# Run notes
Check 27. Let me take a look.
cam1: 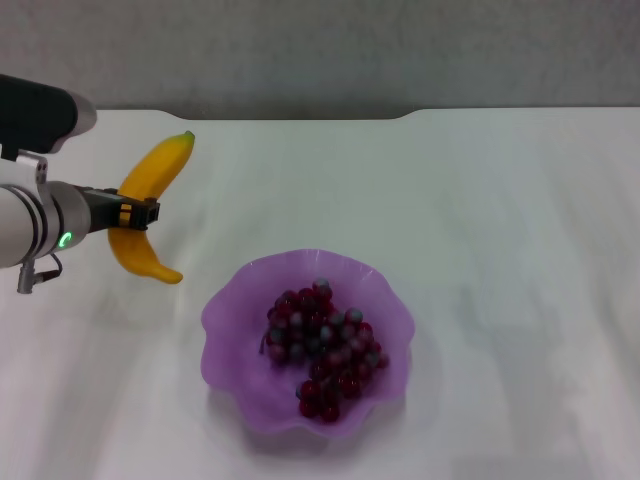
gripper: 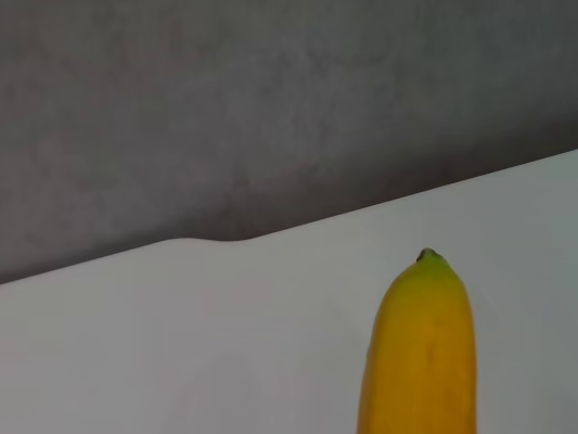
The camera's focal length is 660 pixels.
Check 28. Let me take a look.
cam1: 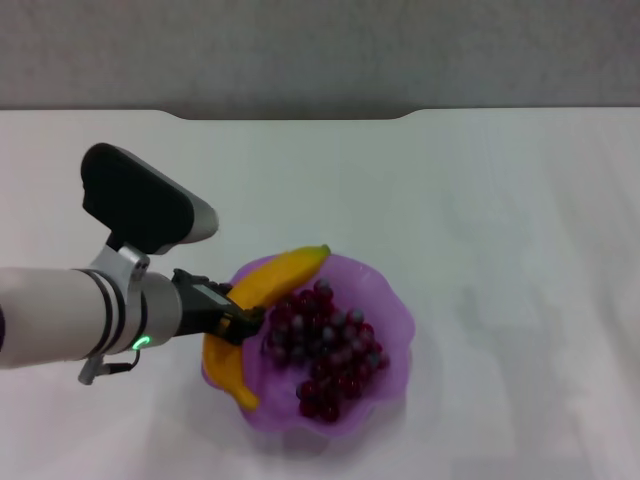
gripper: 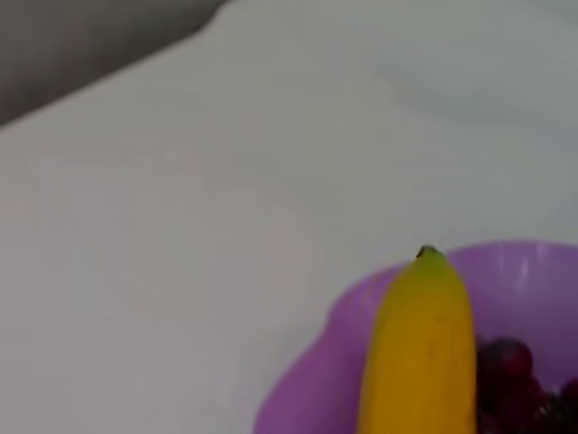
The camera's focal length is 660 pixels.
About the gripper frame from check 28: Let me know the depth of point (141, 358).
Point (141, 358) appears at a camera distance of 32.1 cm.

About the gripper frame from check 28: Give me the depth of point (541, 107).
The camera is separated from point (541, 107) by 43.4 cm.

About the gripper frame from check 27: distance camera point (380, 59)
Along the camera's viewing axis, point (380, 59) is 44.4 cm out.

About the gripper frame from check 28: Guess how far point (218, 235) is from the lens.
The depth of point (218, 235) is 37.6 cm.

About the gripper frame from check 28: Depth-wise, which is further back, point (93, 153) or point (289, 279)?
Between point (289, 279) and point (93, 153), the one that lies farther from the camera is point (93, 153).

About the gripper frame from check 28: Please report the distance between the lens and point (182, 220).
Looking through the camera, point (182, 220) is about 38.7 cm away.

